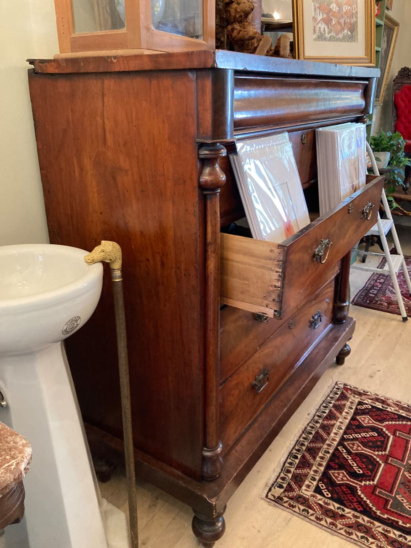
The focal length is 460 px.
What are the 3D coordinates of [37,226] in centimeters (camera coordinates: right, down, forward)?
(-44, -12, 119)

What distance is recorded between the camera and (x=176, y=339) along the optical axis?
1042mm

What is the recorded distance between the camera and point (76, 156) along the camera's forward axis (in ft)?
3.42

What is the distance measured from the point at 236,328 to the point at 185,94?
1.88ft

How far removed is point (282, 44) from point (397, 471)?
140cm

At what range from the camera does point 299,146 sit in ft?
4.29

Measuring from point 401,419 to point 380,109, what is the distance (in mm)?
3100

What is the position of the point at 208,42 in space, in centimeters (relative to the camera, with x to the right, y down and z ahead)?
(1, -54, 107)

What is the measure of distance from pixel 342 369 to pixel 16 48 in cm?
163

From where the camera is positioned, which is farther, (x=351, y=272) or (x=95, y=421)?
(x=351, y=272)

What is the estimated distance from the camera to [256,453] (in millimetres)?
1252

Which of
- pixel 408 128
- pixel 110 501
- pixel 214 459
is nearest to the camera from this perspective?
pixel 214 459

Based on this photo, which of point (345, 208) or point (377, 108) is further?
point (377, 108)

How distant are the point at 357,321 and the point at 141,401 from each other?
4.89ft

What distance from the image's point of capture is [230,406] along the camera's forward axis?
1.19m

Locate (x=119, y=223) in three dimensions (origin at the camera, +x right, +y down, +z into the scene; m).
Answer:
(-0.19, -0.11, 1.03)

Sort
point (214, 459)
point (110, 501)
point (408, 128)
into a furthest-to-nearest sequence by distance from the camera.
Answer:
point (408, 128) > point (110, 501) > point (214, 459)

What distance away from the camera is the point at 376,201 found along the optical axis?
1.49 m

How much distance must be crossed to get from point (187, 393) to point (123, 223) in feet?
1.37

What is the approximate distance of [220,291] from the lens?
994 mm

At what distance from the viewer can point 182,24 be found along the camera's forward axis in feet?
3.27

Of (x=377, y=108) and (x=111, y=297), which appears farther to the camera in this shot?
(x=377, y=108)

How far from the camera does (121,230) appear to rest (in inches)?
40.6
